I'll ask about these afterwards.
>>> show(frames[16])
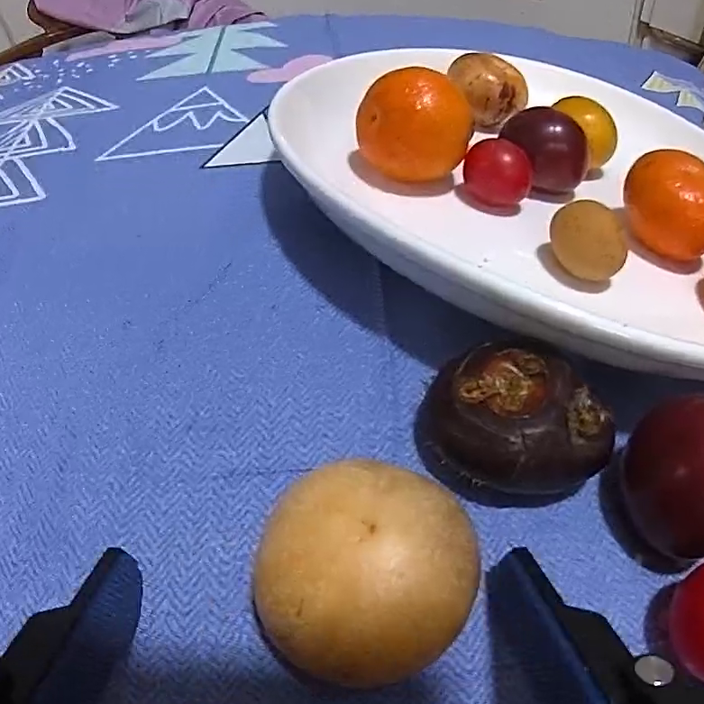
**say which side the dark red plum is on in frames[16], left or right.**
right

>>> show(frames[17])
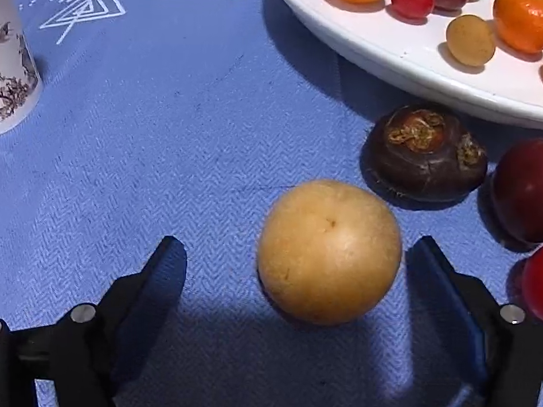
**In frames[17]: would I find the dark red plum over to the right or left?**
right

